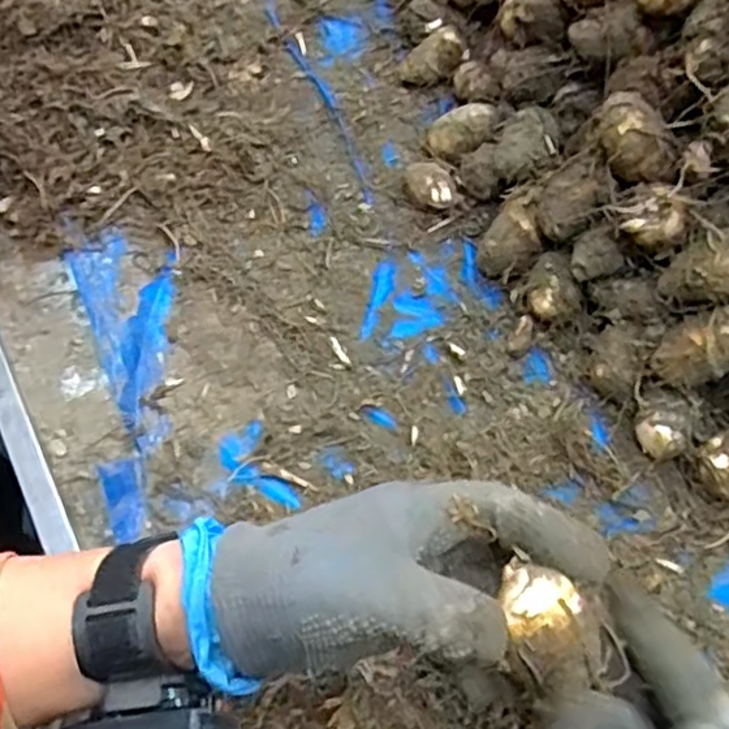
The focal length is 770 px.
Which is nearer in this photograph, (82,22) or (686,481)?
(686,481)

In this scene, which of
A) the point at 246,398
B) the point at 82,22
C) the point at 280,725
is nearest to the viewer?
the point at 280,725

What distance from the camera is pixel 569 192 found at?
1.718 ft

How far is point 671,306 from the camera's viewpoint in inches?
19.20

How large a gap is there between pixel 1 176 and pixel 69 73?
4.03 inches

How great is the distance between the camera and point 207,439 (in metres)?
0.526

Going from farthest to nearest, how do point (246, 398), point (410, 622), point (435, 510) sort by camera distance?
point (246, 398)
point (435, 510)
point (410, 622)

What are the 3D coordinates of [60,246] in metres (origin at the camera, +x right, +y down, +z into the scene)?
(-0.241, -0.093, 0.608)

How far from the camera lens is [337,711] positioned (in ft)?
1.323

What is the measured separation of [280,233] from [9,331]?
0.707 ft

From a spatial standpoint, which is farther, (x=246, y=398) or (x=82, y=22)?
(x=82, y=22)

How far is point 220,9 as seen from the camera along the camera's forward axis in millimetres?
720

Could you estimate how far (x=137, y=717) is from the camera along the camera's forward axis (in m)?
0.308

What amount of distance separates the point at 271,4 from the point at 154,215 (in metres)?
0.262

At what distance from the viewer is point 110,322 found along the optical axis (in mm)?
572

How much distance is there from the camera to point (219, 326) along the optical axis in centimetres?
56.5

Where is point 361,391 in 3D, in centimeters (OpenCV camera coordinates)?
(-0.2, 1.9, 53.5)

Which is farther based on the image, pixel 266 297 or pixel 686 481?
pixel 266 297

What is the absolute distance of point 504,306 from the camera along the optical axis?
561mm

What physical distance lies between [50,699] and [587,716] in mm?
211

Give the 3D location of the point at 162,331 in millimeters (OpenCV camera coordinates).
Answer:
(-150, -25, 567)

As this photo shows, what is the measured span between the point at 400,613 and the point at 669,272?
31.4cm
